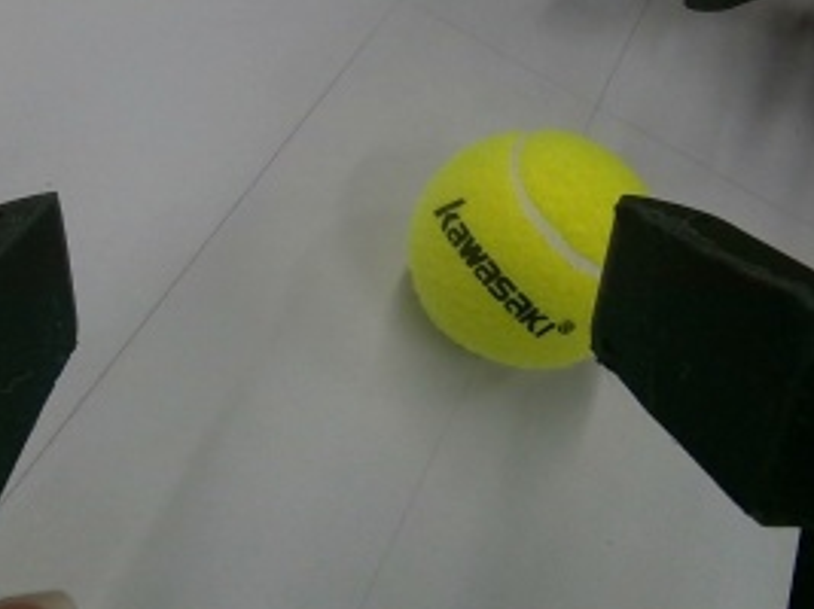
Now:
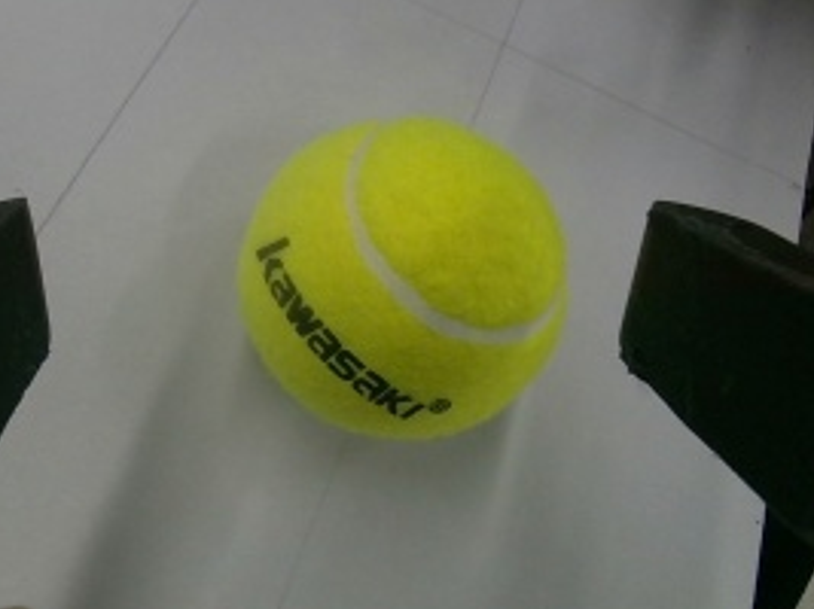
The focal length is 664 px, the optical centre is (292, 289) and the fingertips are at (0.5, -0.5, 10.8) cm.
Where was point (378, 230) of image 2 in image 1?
[535, 193]
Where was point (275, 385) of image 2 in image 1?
[426, 322]
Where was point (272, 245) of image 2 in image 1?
[449, 204]
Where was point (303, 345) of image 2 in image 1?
[470, 274]
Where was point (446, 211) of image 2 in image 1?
[584, 185]
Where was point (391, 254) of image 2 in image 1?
[544, 209]
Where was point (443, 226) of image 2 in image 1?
[581, 194]
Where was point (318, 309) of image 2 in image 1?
[486, 245]
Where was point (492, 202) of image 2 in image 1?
[615, 184]
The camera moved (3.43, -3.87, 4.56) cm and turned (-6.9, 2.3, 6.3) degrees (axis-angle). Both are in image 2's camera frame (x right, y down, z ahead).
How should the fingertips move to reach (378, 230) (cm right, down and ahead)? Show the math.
Same point in image 1: (535, 193)
Lens distortion: small
Corrected for the turn = (535, 193) rotated by (6.9, -2.3, -6.3) degrees = (495, 86)
Parallax in y = 86 − 230 = -144 px
Pixels from centre = 86 − 289 = -203 px
Depth = (focal length × move down − pixels from centre × move ahead) ÷ parallax = (664 × (-3.87) − (-203) × 4.56) ÷ (-144) = (-2569.68 − (-925.68)) ÷ (-144) = -1644 ÷ (-144) = 11.4 cm
Right of the camera = (x − centre x) × depth ÷ focal length = (378 − 292) × 11.4 ÷ 664 = 1.5 cm
Down from the camera = (y − centre y) × depth ÷ focal length = (230 − 289) × 11.4 ÷ 664 = -1.0 cm
From the fingertips = (right, down, depth) − fingertips = (1.5, -1.0, 11.4) − (0.5, -0.5, 10.8) = (1.0, -0.5, 0.6) cm
Between the fingers? maybe
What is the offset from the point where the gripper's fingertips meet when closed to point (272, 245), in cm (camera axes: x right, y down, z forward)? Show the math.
Same point in image 1: (449, 204)
Lens distortion: small
Corrected for the turn = (449, 204) rotated by (6.9, -2.3, -6.3) degrees = (410, 107)
Parallax in x = 410 − 272 = 138 px
Pixels from centre = 410 − 292 = 118 px
Depth = (focal length × move right − pixels from centre × move ahead) ÷ parallax = (664 × 3.43 − 118 × 4.56) ÷ 138 = (2277.52 − 538.08) ÷ 138 = 1739.44 ÷ 138 = 12.6 cm
Right of the camera = (x − centre x) × depth ÷ focal length = (272 − 292) × 12.6 ÷ 664 = -0.4 cm
Down from the camera = (y − centre y) × depth ÷ focal length = (245 − 289) × 12.6 ÷ 664 = -0.8 cm
From the fingertips = (right, down, depth) − fingertips = (-0.4, -0.8, 12.6) − (0.5, -0.5, 10.8) = (-0.9, -0.3, 1.8) cm
Between the fingers? no
